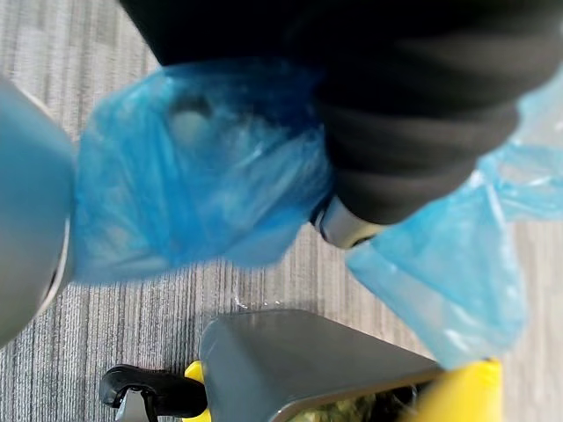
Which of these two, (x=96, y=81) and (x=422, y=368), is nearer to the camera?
(x=422, y=368)

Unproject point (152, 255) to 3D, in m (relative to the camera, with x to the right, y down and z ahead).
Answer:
(-0.044, 0.012, 0.085)

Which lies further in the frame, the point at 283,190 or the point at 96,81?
the point at 96,81

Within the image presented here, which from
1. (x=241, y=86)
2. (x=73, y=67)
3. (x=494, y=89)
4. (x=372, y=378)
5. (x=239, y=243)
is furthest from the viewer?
(x=73, y=67)

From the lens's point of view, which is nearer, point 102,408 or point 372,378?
point 372,378

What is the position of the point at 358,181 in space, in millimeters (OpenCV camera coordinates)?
(17, -9, 65)

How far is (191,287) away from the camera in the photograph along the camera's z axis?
55.7 centimetres

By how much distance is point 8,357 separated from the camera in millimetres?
434

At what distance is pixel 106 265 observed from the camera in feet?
0.279

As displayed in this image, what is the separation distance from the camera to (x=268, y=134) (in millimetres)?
74

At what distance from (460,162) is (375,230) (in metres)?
0.031

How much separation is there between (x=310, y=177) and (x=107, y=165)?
59 mm

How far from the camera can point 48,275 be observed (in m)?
0.095

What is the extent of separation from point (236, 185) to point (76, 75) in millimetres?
607

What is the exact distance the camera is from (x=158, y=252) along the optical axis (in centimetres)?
8.5

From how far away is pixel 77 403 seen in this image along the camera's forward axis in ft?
1.551

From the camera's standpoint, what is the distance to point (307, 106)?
0.071 metres

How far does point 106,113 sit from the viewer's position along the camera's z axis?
74 millimetres

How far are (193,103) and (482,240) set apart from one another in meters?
0.147

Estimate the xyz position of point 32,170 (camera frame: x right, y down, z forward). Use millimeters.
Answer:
(-87, -16, 90)

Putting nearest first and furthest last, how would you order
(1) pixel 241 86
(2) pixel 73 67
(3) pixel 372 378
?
(1) pixel 241 86 < (3) pixel 372 378 < (2) pixel 73 67

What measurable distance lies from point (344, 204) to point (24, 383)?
2.165 ft

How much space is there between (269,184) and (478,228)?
0.118 m
